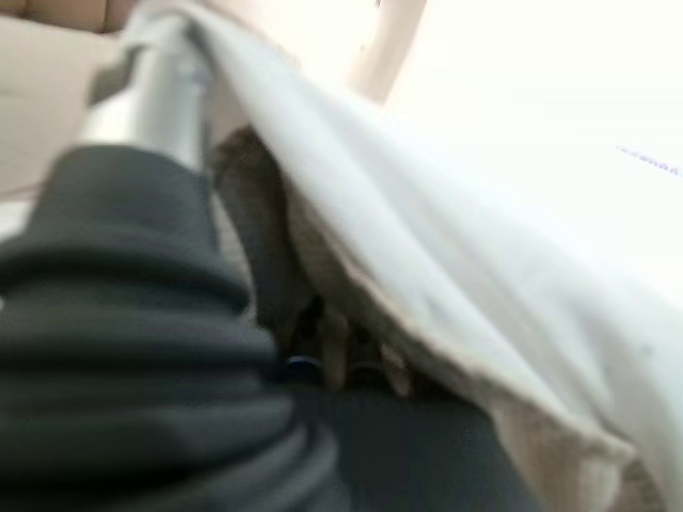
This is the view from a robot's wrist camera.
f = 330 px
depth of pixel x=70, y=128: 22.9 inches
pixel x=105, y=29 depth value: 35.8 inches
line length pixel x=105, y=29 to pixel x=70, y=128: 19.8 inches
